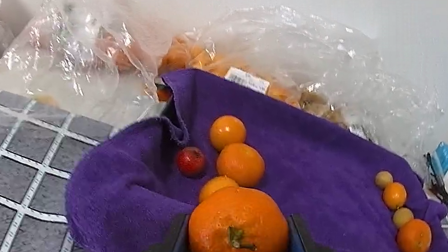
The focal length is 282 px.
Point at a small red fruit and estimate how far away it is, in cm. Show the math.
Location: (190, 160)
Edges: (190, 146), (190, 177)
Span in the image = 177 - 146 = 31 px
True span ~ 2.3 cm
Distance from the camera = focal length * true span / span in the image = 282 * 2.3 / 31 = 20.9 cm
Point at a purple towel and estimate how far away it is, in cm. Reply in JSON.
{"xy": [311, 161], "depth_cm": 31.6}
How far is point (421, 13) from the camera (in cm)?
39.9
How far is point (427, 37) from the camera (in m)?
0.42
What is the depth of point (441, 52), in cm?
44.1
